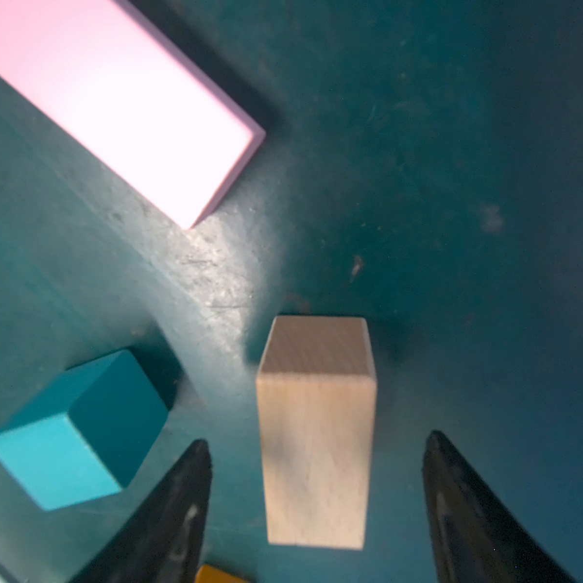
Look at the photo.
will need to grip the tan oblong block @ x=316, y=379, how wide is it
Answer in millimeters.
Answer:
~29 mm
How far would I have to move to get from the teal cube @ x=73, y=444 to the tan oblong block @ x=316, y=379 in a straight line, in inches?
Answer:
~2.8 in
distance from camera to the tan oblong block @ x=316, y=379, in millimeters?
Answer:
~80 mm
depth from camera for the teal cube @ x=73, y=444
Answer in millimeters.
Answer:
~90 mm
